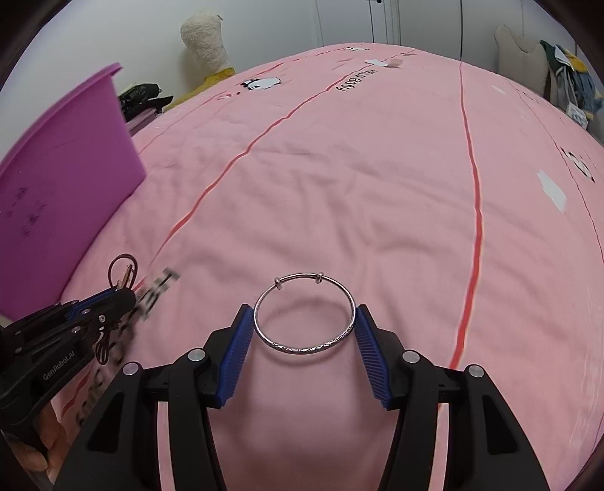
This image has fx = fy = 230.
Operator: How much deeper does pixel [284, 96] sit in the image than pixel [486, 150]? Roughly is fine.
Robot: Approximately 131 mm
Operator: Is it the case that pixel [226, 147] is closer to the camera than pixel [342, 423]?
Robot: No
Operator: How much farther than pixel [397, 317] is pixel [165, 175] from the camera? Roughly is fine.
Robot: Approximately 124 mm
